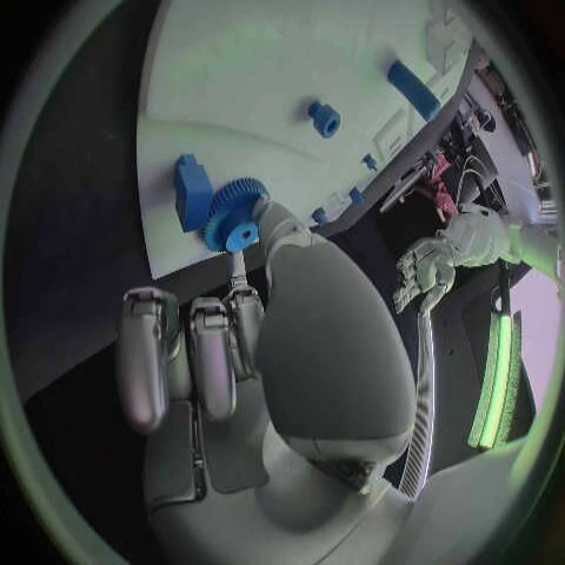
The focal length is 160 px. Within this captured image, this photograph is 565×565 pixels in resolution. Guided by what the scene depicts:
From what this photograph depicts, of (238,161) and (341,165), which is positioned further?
(341,165)

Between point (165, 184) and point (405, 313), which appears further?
point (405, 313)

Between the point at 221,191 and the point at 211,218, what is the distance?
0.052ft

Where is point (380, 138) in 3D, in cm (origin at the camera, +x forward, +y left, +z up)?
(14.0, -12.6, 14.2)

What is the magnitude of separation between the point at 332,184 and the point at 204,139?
180mm

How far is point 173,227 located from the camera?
0.305ft

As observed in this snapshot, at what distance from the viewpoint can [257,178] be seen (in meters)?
0.103

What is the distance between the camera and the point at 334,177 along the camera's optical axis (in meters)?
0.178

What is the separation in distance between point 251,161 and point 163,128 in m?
0.054

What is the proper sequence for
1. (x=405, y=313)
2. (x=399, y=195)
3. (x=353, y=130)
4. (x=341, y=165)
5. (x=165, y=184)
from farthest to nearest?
(x=405, y=313) > (x=399, y=195) > (x=341, y=165) > (x=353, y=130) > (x=165, y=184)

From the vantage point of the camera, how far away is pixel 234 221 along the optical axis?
4.43 inches

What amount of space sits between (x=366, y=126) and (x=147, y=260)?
0.220 m

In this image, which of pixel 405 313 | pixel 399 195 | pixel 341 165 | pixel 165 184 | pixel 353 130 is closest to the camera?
pixel 165 184

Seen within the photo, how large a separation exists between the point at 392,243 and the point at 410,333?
106.3 centimetres

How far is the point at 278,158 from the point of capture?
3.82 inches

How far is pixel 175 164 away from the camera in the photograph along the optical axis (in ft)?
0.200

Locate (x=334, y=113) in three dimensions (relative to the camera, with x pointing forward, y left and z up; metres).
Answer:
(0.062, -0.030, 0.071)

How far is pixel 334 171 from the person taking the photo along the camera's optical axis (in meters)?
0.165

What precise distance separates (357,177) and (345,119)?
0.164 m

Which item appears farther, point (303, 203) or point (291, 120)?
point (303, 203)

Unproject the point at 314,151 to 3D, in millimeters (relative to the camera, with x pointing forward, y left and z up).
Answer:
(105, -28, 81)

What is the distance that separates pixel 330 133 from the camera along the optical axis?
2.78 inches

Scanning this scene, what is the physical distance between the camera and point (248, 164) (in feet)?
0.288
